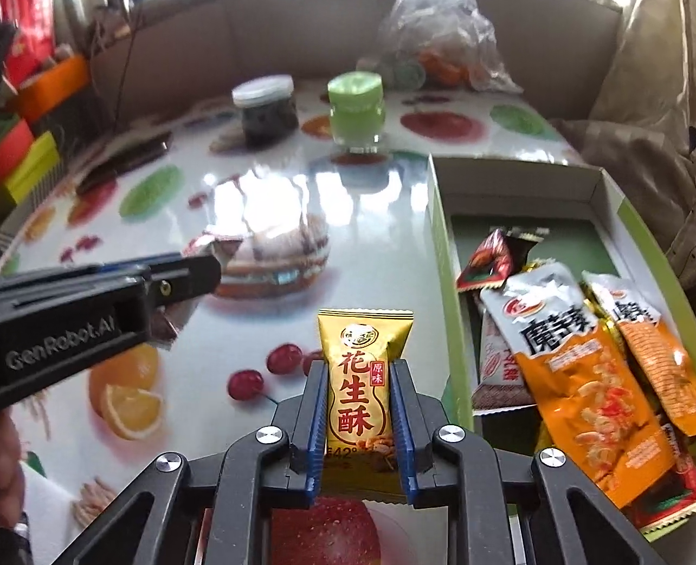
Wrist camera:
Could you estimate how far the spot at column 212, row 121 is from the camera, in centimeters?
around 41.7 cm
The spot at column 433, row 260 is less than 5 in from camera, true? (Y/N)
N
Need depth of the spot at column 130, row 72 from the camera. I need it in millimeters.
around 466 mm
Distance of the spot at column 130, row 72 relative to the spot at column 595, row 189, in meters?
around 0.772 m
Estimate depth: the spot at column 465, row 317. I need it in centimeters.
around 16.9 cm
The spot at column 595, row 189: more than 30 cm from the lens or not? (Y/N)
N
